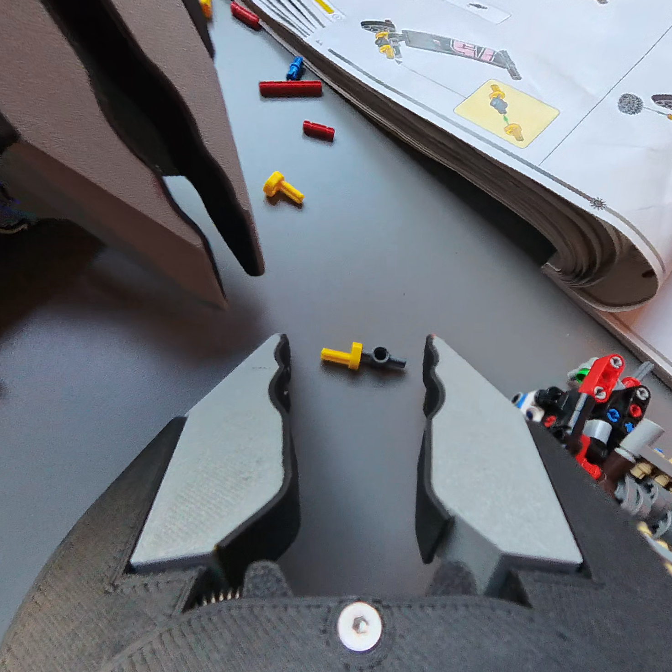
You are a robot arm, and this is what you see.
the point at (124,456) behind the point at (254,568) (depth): 3.0 inches.
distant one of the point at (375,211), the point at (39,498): The point at (375,211).
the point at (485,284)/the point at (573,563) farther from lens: The point at (485,284).
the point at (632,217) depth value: 5.8 inches.
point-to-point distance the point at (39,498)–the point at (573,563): 6.2 inches.
